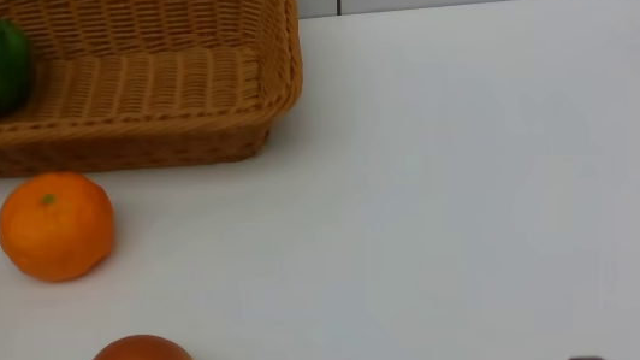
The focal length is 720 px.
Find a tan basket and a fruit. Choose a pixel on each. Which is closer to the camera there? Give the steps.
Tan basket: at (166, 71), depth ≈ 58.3 cm
Fruit: at (57, 219), depth ≈ 43.9 cm
Comparison: 43.9 < 58.3
Closer: fruit
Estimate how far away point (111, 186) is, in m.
0.521
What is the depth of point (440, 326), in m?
0.417
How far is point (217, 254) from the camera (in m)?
0.469
